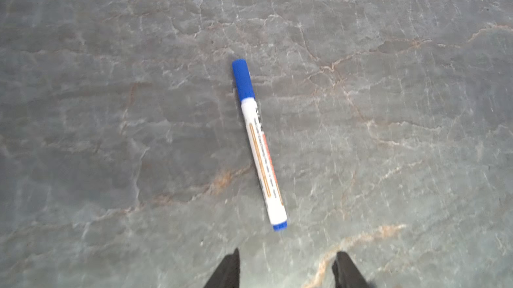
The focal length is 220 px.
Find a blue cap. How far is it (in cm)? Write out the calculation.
Pixel: (239, 64)
Endpoints: (237, 59), (247, 97)
Span in the image = sqrt((247 - 237)^2 + (97 - 59)^2) = 39 px
True span: about 3.4 cm
Depth = focal length * true span / span in the image = 220 * 3.4 / 39 = 19.2 cm
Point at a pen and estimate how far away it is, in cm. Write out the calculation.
Pixel: (276, 211)
Endpoints: (236, 59), (281, 229)
Span in the image = sqrt((281 - 236)^2 + (229 - 59)^2) = 176 px
True span: about 14.3 cm
Depth = focal length * true span / span in the image = 220 * 14.3 / 176 = 17.9 cm
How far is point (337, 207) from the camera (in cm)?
20.6
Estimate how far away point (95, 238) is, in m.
0.155
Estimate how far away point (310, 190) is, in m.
0.202
